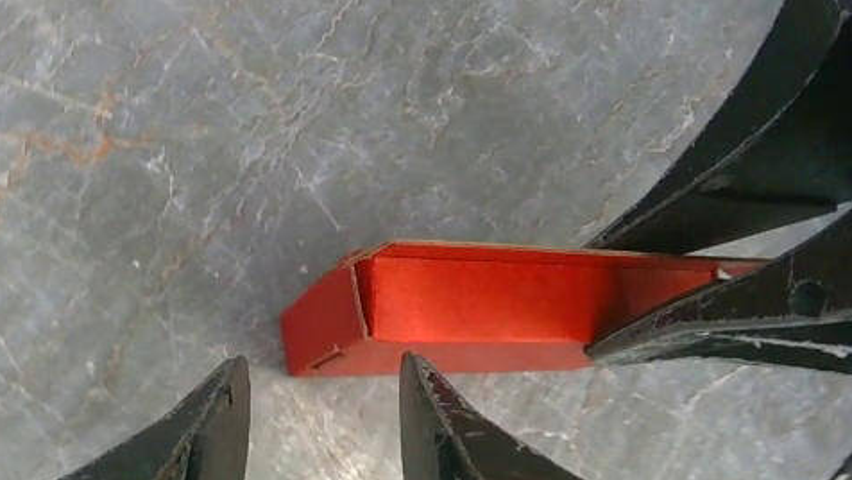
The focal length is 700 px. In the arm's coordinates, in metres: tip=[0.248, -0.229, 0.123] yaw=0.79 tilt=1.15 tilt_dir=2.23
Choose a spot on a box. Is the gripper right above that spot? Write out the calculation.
Box: at (471, 307)
Where the gripper would land: (239, 419)
Gap right in the image ≈ 0.052 m
Gap up in the image ≈ 0.026 m
Image right, in the arm's axes = (cos(yaw), sin(yaw)) = (cos(0.79), sin(0.79)) = (0.704, 0.710)
Image up, in the arm's axes = (-sin(yaw), cos(yaw)) = (-0.710, 0.704)
Move = gap right * image right + gap up * image up = 0.052 * (0.704, 0.710) + 0.026 * (-0.710, 0.704) = (0.018, 0.055) m
New position = tip + move = (0.248, -0.229) + (0.018, 0.055) = (0.266, -0.174) m
Length of the move = sqrt(0.018^2 + 0.055^2) = 0.058 m
Lined up (within 0.02 m)? 0.058 >= 0.02, so no
